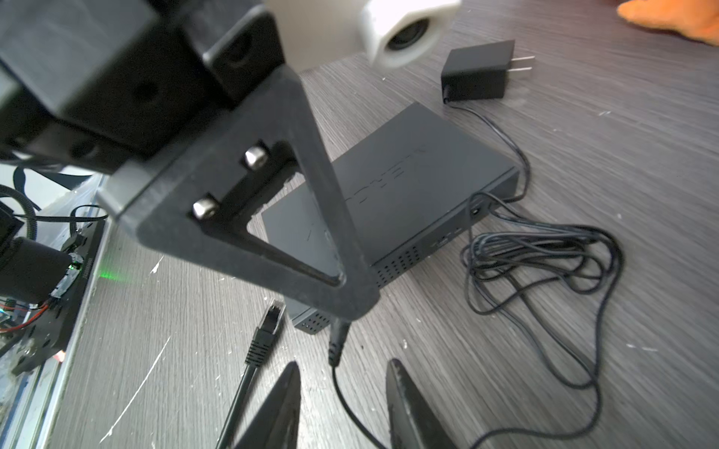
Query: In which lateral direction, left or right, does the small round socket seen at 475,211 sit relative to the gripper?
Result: right
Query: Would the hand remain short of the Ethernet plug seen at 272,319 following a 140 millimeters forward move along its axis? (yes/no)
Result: no
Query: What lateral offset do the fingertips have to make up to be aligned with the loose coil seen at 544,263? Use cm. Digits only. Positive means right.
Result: 11.2
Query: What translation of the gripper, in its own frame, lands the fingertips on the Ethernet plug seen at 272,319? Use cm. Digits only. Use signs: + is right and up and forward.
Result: [-5.0, -4.8, 7.1]
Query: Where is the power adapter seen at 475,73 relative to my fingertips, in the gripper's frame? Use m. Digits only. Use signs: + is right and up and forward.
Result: [0.107, 0.100, 0.166]
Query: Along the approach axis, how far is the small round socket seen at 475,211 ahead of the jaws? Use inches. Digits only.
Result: 3.1
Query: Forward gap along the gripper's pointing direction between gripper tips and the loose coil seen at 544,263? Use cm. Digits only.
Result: 5.2
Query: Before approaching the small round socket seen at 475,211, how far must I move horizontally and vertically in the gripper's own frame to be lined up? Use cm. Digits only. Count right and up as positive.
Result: [8.2, 2.6]
